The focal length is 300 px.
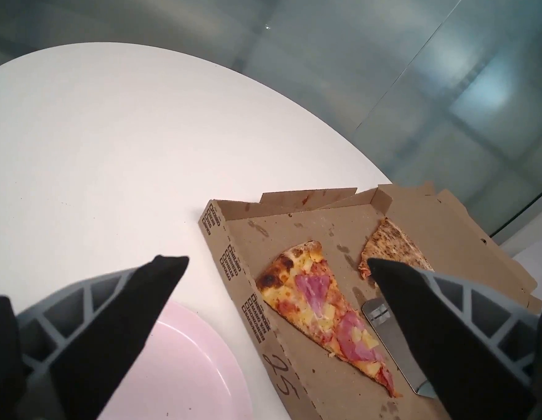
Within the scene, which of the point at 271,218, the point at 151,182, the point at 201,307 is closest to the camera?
the point at 201,307

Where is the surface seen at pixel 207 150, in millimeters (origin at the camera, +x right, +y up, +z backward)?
(-100, 93, -468)

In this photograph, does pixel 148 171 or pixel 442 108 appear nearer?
pixel 148 171

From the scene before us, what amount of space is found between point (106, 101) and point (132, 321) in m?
0.434

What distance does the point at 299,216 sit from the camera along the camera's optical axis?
477 millimetres

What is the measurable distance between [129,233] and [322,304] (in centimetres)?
23.3

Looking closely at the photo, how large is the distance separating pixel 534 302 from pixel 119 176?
1.047m

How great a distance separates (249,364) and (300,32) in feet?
2.710

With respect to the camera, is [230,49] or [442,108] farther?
[442,108]

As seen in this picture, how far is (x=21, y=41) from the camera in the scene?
0.686 metres

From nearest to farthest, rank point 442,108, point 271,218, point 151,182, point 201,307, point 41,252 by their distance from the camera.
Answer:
point 41,252, point 201,307, point 151,182, point 271,218, point 442,108

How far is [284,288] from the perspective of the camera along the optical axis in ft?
1.131

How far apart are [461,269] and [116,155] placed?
28.72 inches

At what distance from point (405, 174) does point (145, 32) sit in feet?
3.584

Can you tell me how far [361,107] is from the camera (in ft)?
3.221

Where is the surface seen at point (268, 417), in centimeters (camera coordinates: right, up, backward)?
(-0.3, -18.5, -25.8)

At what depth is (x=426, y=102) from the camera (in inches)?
39.09

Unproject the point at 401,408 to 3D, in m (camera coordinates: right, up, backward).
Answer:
(0.150, -0.233, -0.326)

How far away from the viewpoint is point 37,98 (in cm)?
34.7

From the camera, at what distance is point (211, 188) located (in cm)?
41.6

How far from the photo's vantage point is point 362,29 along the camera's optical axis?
0.794m

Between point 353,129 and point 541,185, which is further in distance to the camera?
point 541,185

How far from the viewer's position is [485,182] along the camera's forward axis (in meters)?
1.340
